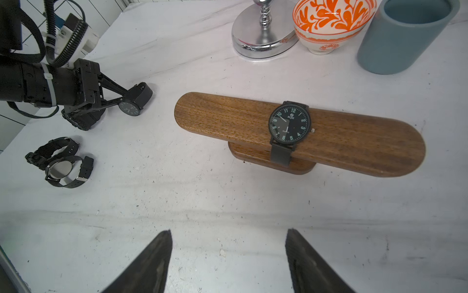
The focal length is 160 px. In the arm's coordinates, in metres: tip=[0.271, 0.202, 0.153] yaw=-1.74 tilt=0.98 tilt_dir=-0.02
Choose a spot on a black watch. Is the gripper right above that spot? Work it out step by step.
Black watch: at (289, 124)
Spot straight below the gripper: (251, 241)
Gap right in the picture ≈ 0.054 m
Gap up in the picture ≈ 0.098 m
Picture right, in the arm's axes = (cos(yaw), sin(yaw)) = (cos(-1.74), sin(-1.74)) = (-0.168, -0.986)
Picture up, in the arm's axes = (-sin(yaw), cos(yaw)) = (0.986, -0.168)
Move = gap right * picture right + gap up * picture up = 0.054 * (-0.168, -0.986) + 0.098 * (0.986, -0.168) = (0.088, -0.070) m
Goal = tip + move = (0.271, 0.202) + (0.088, -0.070) = (0.359, 0.132) m
Distance to move = sqrt(0.088^2 + (-0.070)^2) = 0.112 m
Lined up (within 0.02 m)? 0.112 >= 0.02, so no
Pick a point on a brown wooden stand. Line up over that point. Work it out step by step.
Brown wooden stand: at (355, 142)
Spot straight below the gripper: (251, 241)
Gap right in the picture ≈ 0.108 m
Gap up in the picture ≈ 0.073 m
Picture right, in the arm's axes = (cos(yaw), sin(yaw)) = (cos(-1.74), sin(-1.74)) = (-0.168, -0.986)
Picture up, in the arm's axes = (-sin(yaw), cos(yaw)) = (0.986, -0.168)
Move = gap right * picture right + gap up * picture up = 0.108 * (-0.168, -0.986) + 0.073 * (0.986, -0.168) = (0.054, -0.119) m
Goal = tip + move = (0.271, 0.202) + (0.054, -0.119) = (0.325, 0.083) m
Distance to move = sqrt(0.054^2 + (-0.119)^2) = 0.131 m
Lined up before moving (within 0.02 m)? 0.131 >= 0.02, so no
